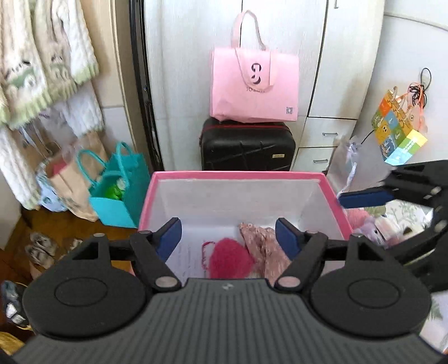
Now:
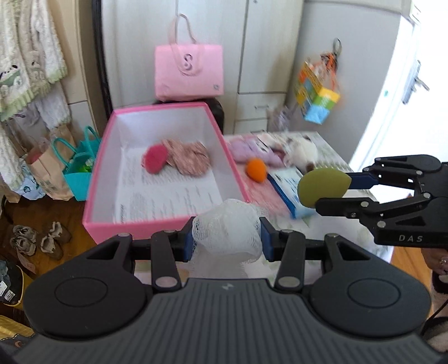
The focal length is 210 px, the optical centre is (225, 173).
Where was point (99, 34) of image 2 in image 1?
[140, 26]
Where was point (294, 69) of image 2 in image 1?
[370, 94]
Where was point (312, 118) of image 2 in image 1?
[392, 162]
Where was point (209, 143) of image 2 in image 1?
hidden
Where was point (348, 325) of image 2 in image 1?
on the gripper
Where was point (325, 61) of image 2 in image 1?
[416, 95]
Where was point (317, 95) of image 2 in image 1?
[405, 136]
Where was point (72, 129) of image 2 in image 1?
[104, 137]
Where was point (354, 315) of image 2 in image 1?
on the gripper
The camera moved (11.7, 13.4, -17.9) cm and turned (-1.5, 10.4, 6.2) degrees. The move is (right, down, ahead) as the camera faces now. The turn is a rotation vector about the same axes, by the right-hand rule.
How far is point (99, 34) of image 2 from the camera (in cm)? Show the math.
In image 1: (140, 26)
Lens distortion: too large to triangulate
Depth by eye ≈ 69.2 cm
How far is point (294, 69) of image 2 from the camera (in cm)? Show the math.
In image 1: (370, 94)
Lens distortion: too large to triangulate
Depth by eye ≈ 113.0 cm
